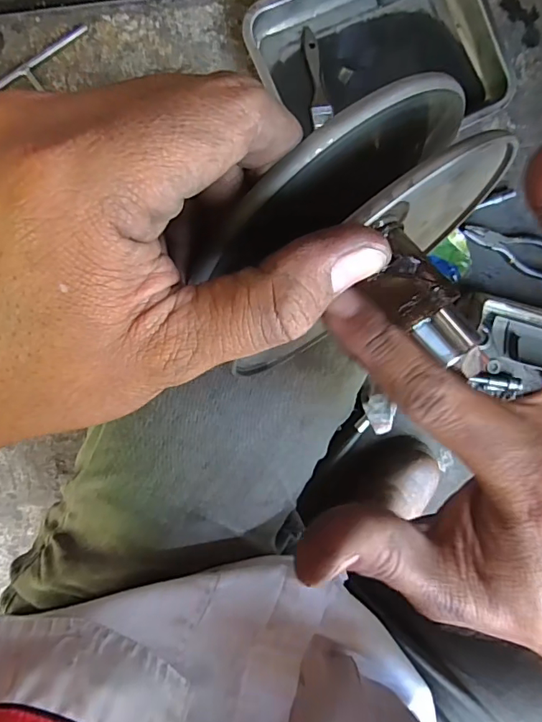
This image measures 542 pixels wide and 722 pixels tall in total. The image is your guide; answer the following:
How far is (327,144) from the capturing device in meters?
0.128

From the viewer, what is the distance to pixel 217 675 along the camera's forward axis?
0.284 m

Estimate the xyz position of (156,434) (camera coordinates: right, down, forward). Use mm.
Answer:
(-69, 43, 285)

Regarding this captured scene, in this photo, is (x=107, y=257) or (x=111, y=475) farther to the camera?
(x=111, y=475)

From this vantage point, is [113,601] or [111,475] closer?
[113,601]

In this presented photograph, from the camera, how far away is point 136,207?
3.76 inches

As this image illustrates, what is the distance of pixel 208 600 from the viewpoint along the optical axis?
295 millimetres

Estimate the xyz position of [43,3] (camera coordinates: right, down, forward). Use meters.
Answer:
(-0.310, -0.486, 0.587)

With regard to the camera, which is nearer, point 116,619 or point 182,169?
point 182,169

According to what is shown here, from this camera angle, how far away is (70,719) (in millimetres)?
193

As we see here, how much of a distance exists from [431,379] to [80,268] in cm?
10.8

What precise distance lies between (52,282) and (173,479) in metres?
0.215

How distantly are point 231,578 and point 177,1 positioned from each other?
0.708 metres

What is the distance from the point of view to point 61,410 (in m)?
0.122

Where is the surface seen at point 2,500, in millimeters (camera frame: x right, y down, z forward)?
(-381, 195, 676)

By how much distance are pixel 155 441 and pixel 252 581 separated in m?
0.108

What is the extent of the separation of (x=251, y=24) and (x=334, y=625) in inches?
26.35

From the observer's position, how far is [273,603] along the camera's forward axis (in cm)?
30.9

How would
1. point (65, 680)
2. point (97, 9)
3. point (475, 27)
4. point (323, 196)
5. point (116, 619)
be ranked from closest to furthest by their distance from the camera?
point (323, 196), point (65, 680), point (116, 619), point (97, 9), point (475, 27)

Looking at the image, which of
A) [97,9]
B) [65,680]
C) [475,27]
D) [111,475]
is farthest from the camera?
[475,27]

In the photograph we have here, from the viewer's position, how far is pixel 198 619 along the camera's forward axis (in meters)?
0.290

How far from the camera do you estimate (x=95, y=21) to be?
1.934 ft

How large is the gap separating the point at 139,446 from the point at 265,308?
205mm
